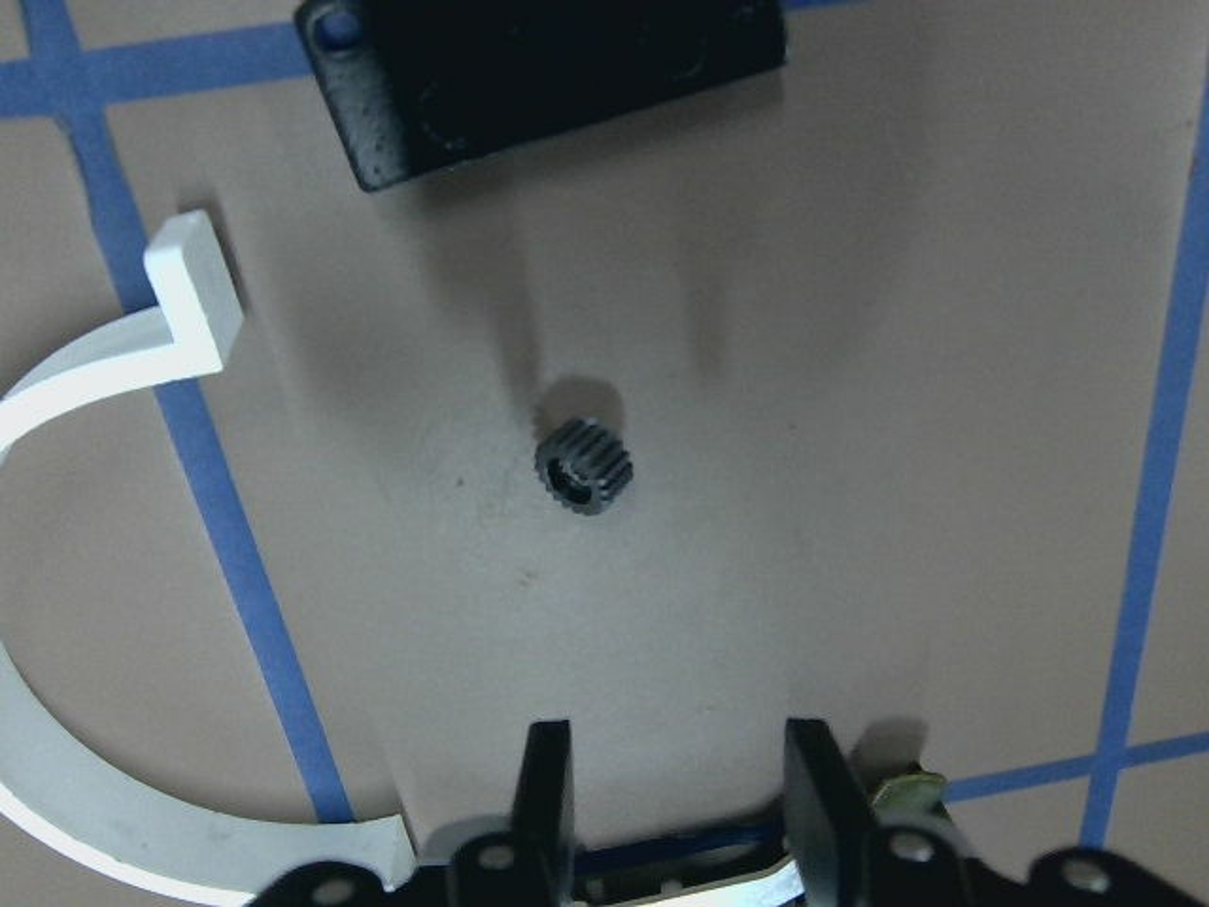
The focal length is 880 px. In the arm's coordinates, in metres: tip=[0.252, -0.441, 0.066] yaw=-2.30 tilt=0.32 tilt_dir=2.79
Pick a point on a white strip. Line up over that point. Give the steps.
White strip: pixel (95, 388)
Spot straight below the gripper: (622, 562)
Gap right in the image ≈ -0.105 m
Gap up in the image ≈ 0.065 m
Image right, in the arm's axes = (cos(yaw), sin(yaw)) = (cos(-2.30), sin(-2.30)) = (-0.666, -0.746)
Image up, in the arm's axes = (-sin(yaw), cos(yaw)) = (0.746, -0.666)
Move = gap right × image right + gap up × image up = -0.105 × (-0.666, -0.746) + 0.065 × (0.746, -0.666) = (0.118, 0.035) m
New position = tip + move = (0.252, -0.441) + (0.118, 0.035) = (0.370, -0.406) m
Distance to move = √(0.118² + 0.035²) = 0.123 m
Lined up before the move (within 0.02 m)? 0.123 ≥ 0.02, so no
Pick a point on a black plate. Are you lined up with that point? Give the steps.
Black plate: pixel (550, 76)
Spot straight below the gripper: (622, 562)
Gap right in the image ≈ -0.015 m
Gap up in the image ≈ 0.117 m
Image right, in the arm's axes = (cos(yaw), sin(yaw)) = (cos(-2.30), sin(-2.30)) = (-0.666, -0.746)
Image up, in the arm's axes = (-sin(yaw), cos(yaw)) = (0.746, -0.666)
Move = gap right × image right + gap up × image up = -0.015 × (-0.666, -0.746) + 0.117 × (0.746, -0.666) = (0.097, -0.067) m
New position = tip + move = (0.252, -0.441) + (0.097, -0.067) = (0.349, -0.508) m
Distance to move = √(0.097² + (-0.067)²) = 0.118 m
Lined up (within 0.02 m)? 0.118 ≥ 0.02, so no
